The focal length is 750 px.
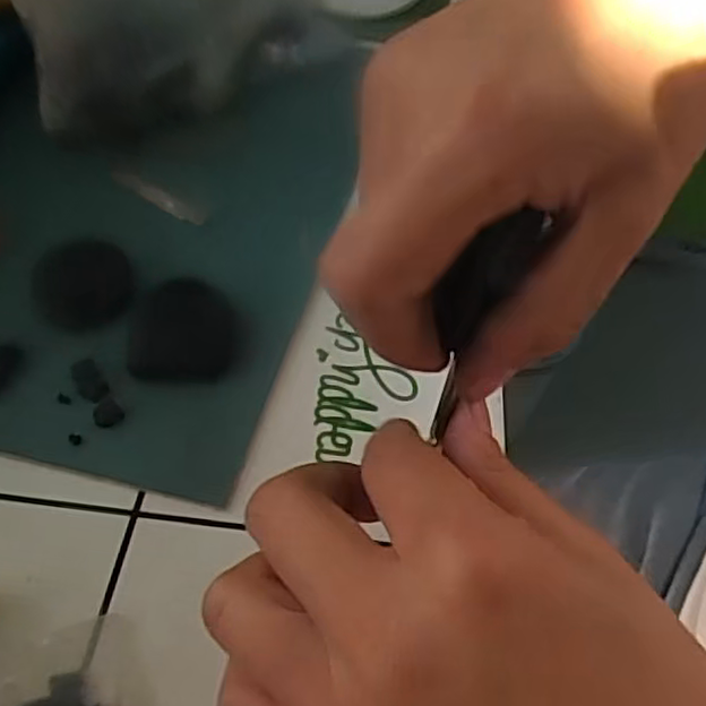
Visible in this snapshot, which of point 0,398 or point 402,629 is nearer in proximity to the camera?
point 402,629

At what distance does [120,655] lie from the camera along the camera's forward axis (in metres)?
0.181

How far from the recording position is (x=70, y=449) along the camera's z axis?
8.56 inches

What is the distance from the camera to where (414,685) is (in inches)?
5.11

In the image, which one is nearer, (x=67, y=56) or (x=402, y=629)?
(x=402, y=629)

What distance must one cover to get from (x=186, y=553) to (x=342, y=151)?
0.190 m

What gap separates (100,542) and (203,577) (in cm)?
3.0

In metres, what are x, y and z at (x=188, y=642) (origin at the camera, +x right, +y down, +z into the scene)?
(-0.041, 0.072, 0.186)

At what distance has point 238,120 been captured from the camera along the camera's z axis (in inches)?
12.72

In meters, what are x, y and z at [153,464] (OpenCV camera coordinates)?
(-0.058, 0.032, 0.216)

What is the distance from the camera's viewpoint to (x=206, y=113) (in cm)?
31.9

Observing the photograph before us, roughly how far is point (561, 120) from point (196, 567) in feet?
0.469

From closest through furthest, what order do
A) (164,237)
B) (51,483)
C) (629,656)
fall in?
1. (629,656)
2. (51,483)
3. (164,237)

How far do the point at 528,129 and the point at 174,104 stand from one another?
0.732 feet

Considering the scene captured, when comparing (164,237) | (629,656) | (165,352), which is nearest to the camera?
(629,656)

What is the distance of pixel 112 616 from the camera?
0.614ft

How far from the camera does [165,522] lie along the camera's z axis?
0.679 ft

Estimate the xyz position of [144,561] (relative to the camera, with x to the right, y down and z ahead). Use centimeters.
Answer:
(-5.6, 5.6, 19.9)

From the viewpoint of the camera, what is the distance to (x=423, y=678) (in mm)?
129

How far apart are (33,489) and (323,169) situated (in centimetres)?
17.3

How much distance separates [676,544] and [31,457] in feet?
1.083

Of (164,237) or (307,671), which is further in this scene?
(164,237)

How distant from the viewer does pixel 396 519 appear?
14.6cm
